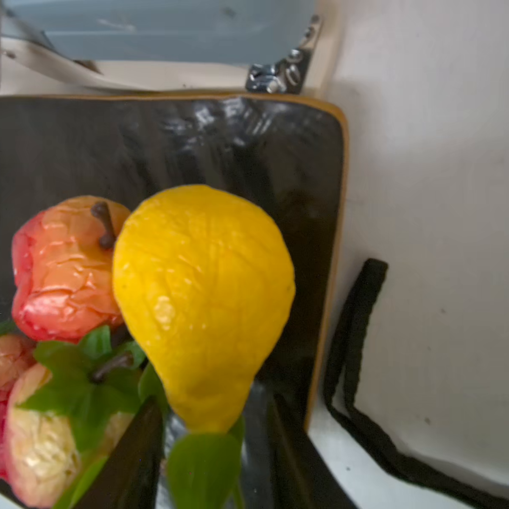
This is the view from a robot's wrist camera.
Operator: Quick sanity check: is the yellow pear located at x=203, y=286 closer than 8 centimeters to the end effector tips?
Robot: Yes.
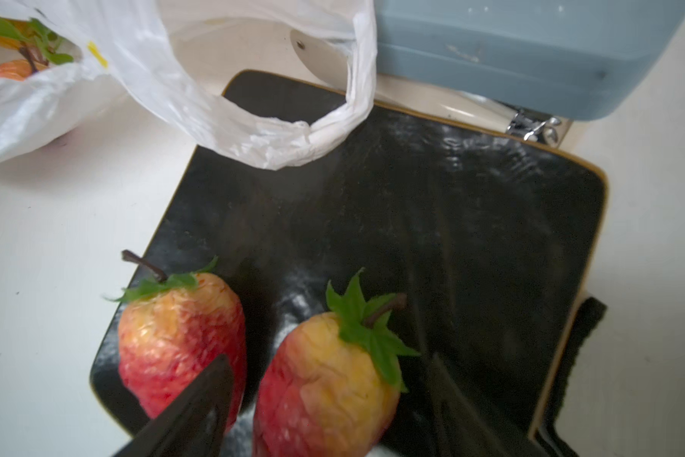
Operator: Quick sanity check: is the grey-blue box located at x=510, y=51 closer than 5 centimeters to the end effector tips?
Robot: No.
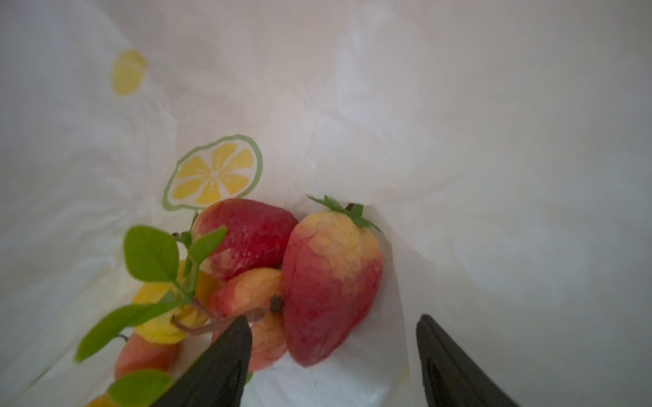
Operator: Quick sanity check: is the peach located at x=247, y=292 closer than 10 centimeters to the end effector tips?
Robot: Yes.
